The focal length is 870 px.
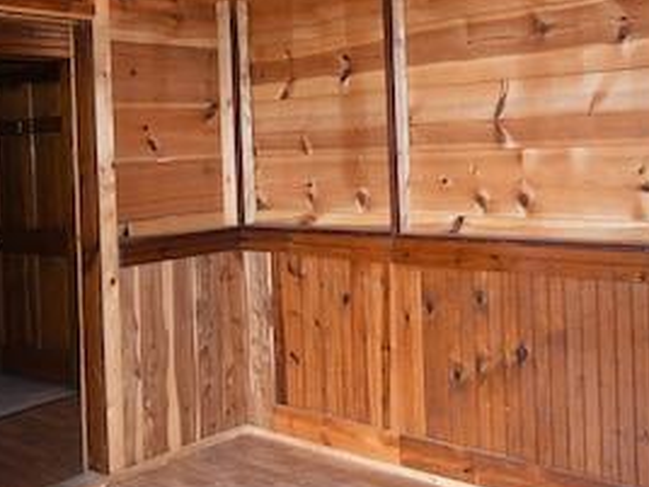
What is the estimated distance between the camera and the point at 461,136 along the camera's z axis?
361cm

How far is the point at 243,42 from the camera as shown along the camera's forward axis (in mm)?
4411

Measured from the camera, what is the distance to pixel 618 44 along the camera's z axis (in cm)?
312

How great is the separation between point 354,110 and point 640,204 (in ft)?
4.53

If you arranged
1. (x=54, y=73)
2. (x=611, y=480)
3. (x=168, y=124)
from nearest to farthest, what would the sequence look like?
1. (x=611, y=480)
2. (x=168, y=124)
3. (x=54, y=73)

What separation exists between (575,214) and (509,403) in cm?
83

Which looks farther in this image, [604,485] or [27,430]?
[27,430]

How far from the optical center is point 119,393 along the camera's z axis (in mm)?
4052

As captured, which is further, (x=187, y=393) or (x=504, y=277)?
(x=187, y=393)

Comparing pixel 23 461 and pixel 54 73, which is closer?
pixel 23 461

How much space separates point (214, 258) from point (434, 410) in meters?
1.34

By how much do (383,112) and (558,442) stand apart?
154 centimetres

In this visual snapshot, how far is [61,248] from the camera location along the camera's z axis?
216 inches

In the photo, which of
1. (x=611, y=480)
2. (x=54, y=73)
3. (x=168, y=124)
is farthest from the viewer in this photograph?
(x=54, y=73)

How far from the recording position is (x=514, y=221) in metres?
3.49

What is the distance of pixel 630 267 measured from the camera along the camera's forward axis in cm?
319

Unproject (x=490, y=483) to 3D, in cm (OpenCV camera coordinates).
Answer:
(67, 97, 371)

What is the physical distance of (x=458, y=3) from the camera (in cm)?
353

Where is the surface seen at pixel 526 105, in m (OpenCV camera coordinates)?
(0.79, -0.54, 3.38)

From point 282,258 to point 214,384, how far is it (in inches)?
28.5

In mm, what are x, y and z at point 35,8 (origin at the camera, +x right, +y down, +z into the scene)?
(-1242, -1006, 3592)

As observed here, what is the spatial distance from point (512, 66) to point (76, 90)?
1953 mm

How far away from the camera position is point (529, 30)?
3332mm
